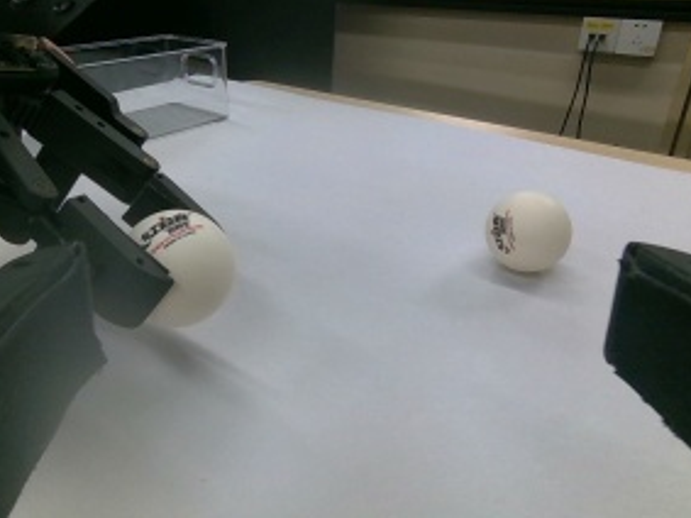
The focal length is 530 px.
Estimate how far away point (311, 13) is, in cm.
124.7
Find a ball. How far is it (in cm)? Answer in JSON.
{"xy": [184, 267], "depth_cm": 16.6}
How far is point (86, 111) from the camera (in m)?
0.207
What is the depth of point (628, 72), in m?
1.324
